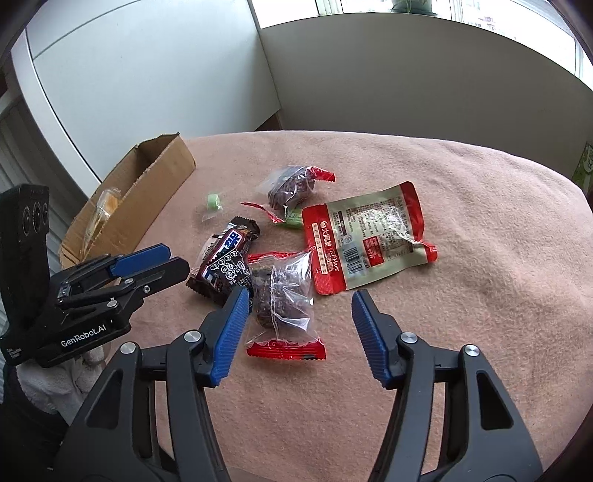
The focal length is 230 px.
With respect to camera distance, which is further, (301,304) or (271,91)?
(271,91)

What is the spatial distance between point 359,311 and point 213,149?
355 millimetres

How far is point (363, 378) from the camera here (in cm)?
12.3

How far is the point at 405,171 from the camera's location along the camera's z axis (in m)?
0.218

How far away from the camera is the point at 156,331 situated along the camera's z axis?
17.5cm

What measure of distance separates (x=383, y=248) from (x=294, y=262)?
67 mm

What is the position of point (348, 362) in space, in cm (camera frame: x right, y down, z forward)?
(3.4, 8.5, 13.2)

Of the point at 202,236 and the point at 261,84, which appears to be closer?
the point at 202,236

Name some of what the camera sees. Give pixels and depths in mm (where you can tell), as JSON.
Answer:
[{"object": "flat red pouch", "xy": [365, 237], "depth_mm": 170}, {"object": "clear pack", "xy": [283, 296]}]

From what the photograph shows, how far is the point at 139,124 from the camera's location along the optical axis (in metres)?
0.347

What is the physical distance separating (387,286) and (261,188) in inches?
5.55

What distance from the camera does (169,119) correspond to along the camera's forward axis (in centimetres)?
40.6

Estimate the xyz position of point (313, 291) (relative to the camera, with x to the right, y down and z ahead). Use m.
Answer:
(0.012, 0.043, 0.170)

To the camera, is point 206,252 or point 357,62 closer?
point 206,252

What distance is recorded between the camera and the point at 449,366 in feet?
0.198

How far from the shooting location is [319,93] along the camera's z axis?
63.6cm

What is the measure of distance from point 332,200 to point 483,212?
0.153 metres

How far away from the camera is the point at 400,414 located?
4.2cm
